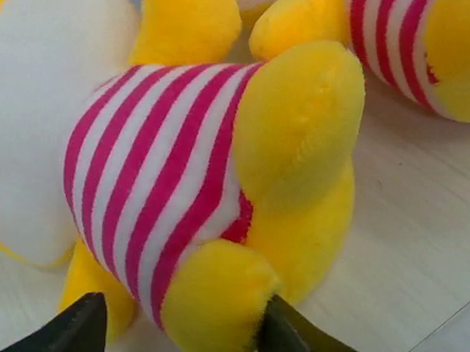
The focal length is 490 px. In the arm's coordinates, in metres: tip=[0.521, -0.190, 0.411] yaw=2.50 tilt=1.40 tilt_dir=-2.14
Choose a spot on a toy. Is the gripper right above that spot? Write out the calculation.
Toy: pixel (79, 127)
Going straight down, the gripper lands at: (179, 304)
Offset right in the picture: about -0.015 m
Offset up in the picture: about 0.045 m
Picture right, in the arm's axes = (cos(yaw), sin(yaw)) = (cos(2.50), sin(2.50)) = (-0.801, 0.598)
Picture up, in the arm's axes = (-sin(yaw), cos(yaw)) = (-0.598, -0.801)
Move = offset right * picture right + offset up * picture up = -0.015 * (-0.801, 0.598) + 0.045 * (-0.598, -0.801) = (-0.015, -0.045) m
Goal = tip + move = (0.521, -0.190) + (-0.015, -0.045) = (0.506, -0.235) m
Length of the move = sqrt((-0.015)^2 + (-0.045)^2) = 0.047 m
Lined up (within 0.02 m)? 0.047 >= 0.02, so no
